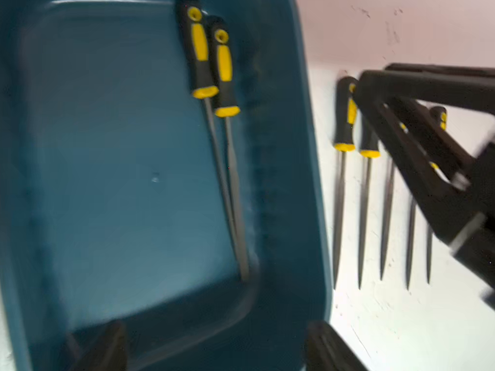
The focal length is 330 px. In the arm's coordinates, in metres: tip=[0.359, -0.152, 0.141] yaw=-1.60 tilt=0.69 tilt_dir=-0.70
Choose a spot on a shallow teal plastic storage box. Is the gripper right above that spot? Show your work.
Shallow teal plastic storage box: at (111, 239)
Where the gripper would land: (126, 251)
Gap right in the picture: about -0.009 m
Gap up in the picture: about 0.008 m
Picture right, in the arm's axes = (cos(yaw), sin(yaw)) = (cos(-1.60), sin(-1.60)) = (-0.029, -1.000)
Picture up, in the arm's axes = (-sin(yaw), cos(yaw)) = (1.000, -0.029)
Move = gap right * picture right + gap up * picture up = -0.009 * (-0.029, -1.000) + 0.008 * (1.000, -0.029) = (0.008, 0.009) m
Target = tip + move = (0.359, -0.152) + (0.008, 0.009) = (0.367, -0.143) m
Length of the move = sqrt(0.008^2 + 0.009^2) = 0.012 m
Lined up (within 0.02 m)? 0.012 < 0.02, so yes
